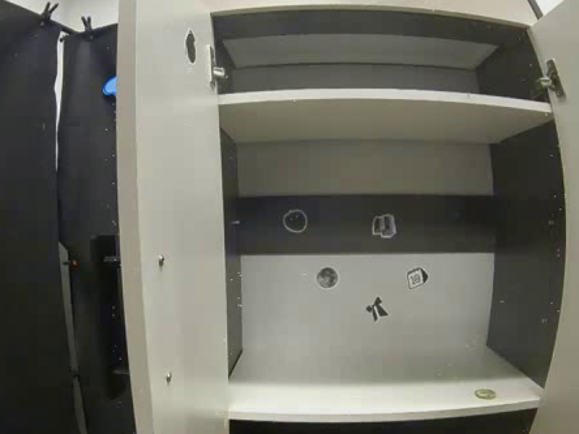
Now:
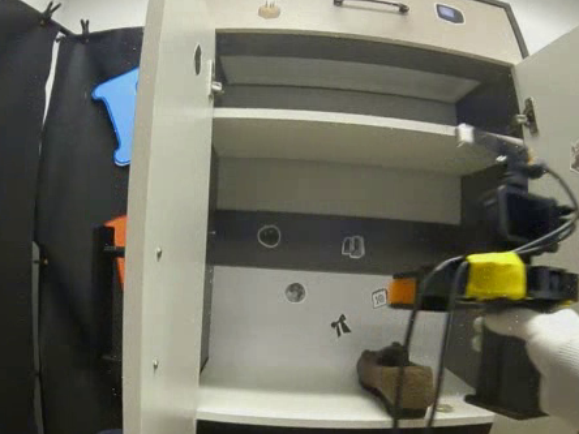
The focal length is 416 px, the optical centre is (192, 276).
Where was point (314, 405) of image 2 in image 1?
[352, 397]
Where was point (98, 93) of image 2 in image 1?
[108, 88]
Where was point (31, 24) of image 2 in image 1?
[31, 26]
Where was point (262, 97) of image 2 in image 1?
[272, 78]
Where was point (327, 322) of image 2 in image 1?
[363, 306]
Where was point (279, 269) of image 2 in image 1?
[309, 254]
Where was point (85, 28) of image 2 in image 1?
[87, 24]
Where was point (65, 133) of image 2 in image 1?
[80, 132]
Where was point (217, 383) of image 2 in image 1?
[250, 379]
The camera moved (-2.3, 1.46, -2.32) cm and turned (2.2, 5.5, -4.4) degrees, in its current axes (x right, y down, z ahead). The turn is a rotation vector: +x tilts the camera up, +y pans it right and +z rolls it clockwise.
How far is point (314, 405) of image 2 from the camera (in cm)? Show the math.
Match in image 1: (352, 397)
Lens distortion: too large to triangulate
Estimated depth: about 56.1 cm
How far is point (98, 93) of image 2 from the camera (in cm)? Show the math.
Match in image 1: (108, 88)
Lens distortion: too large to triangulate
Estimated depth: about 111.3 cm
